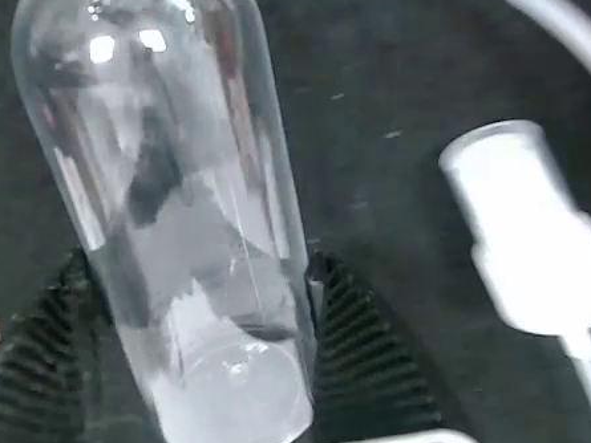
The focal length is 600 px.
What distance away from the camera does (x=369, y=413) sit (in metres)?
0.090

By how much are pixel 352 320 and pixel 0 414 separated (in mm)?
59

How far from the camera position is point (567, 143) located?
0.133 m

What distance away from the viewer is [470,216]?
0.465 feet

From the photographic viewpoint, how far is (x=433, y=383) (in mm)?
95

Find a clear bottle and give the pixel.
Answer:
(162, 177)

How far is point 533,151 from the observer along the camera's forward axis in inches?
5.16

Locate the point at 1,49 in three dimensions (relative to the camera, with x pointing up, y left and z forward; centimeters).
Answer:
(3.6, 6.2, 12.2)

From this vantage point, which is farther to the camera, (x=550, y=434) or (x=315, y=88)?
(x=550, y=434)

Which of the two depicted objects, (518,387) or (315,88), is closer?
(315,88)

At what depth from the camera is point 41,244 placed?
0.485 feet

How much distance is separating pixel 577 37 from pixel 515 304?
0.056 m

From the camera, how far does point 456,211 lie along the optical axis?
5.57 inches

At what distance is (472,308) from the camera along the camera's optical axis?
0.511ft

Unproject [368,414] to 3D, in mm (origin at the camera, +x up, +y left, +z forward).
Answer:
(-28, -10, 89)

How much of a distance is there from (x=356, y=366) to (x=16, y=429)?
5.2 cm

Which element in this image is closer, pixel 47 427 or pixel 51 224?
pixel 47 427

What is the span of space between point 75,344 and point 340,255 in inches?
2.73
